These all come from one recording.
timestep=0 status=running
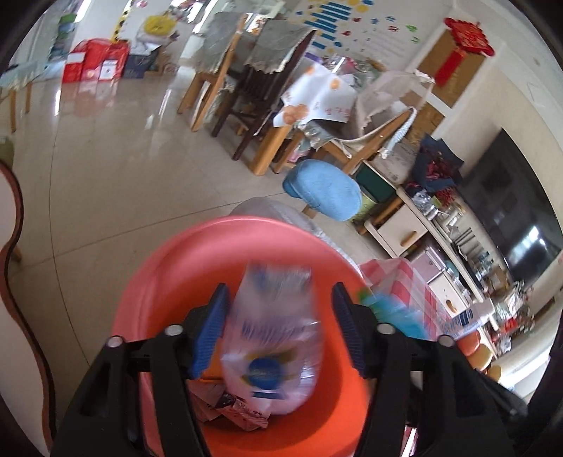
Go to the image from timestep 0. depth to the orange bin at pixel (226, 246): 18 cm.
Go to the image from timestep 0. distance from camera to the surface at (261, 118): 114 cm.
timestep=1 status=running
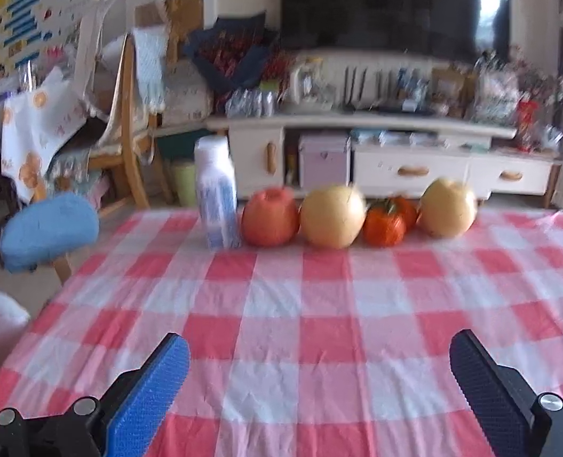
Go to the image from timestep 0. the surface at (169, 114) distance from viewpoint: 138 cm.
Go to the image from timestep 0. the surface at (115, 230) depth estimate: 60 cm.
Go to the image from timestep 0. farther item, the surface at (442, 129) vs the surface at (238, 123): The surface at (238, 123).
